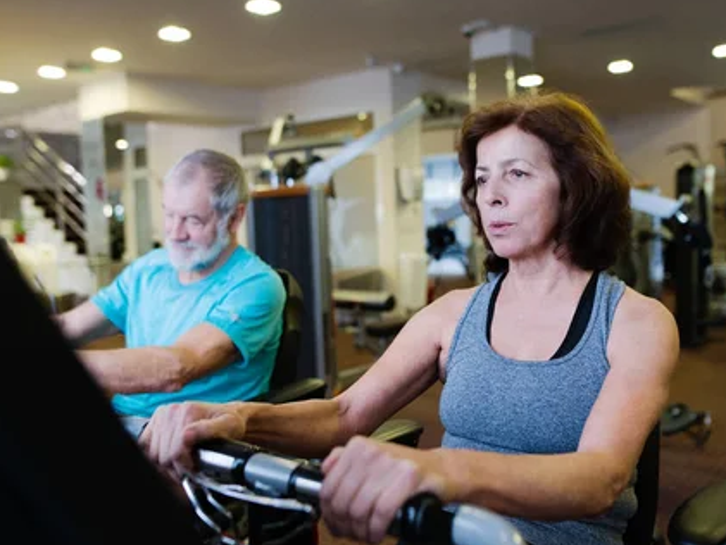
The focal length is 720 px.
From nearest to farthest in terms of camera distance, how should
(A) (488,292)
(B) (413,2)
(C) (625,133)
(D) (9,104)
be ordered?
(A) (488,292) < (B) (413,2) < (D) (9,104) < (C) (625,133)

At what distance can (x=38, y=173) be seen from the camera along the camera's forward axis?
9.16 meters

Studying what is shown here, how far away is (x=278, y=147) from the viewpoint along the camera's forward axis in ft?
21.6

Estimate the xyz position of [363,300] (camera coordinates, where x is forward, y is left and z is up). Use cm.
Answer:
(580, 0, -23)

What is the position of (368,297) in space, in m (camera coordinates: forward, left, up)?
(5.86, -0.05, -0.20)

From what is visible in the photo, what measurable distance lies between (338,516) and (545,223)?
743mm

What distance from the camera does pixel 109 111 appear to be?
729cm

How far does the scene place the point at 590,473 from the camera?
0.86 metres

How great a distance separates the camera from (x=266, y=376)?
70.9 inches

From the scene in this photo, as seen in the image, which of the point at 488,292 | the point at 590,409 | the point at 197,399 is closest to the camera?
the point at 590,409

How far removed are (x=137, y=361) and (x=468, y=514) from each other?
44.2 inches

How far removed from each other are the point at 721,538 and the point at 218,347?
3.53 feet

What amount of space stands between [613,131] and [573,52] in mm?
4778

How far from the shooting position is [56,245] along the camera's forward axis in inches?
354

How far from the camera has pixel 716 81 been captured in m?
8.32

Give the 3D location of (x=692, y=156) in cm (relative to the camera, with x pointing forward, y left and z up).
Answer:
(961, -453, 160)

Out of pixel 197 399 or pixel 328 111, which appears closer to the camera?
pixel 197 399

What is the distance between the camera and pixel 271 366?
181cm

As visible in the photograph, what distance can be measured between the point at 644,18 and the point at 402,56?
2097mm

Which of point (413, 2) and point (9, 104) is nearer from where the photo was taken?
point (413, 2)

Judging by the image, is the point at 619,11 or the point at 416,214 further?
the point at 416,214

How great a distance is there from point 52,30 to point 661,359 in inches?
214

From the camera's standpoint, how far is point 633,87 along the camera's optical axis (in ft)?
27.3
